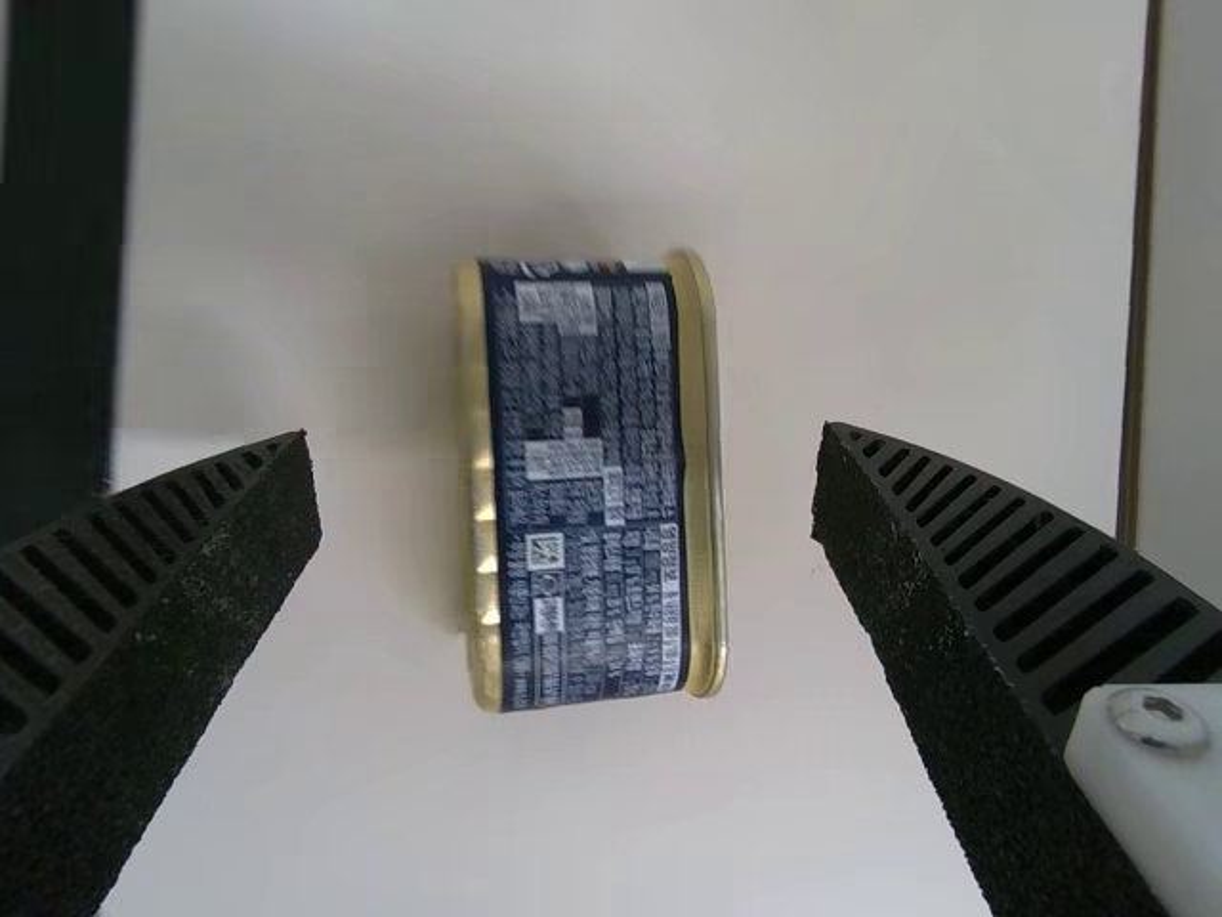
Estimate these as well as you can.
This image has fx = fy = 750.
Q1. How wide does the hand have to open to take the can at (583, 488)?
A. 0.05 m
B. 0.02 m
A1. A

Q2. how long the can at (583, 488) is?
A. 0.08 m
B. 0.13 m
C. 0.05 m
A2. A

